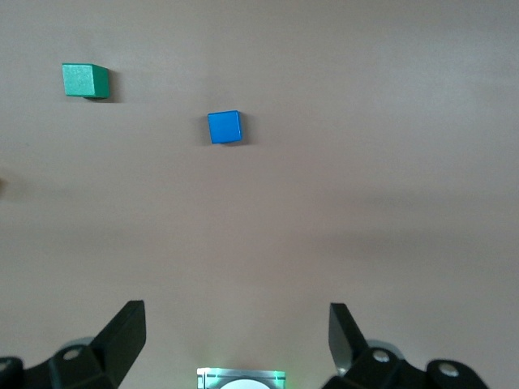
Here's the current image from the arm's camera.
Distance from the claw tips to the blue block at (224, 123) is estimated at 401 millimetres.
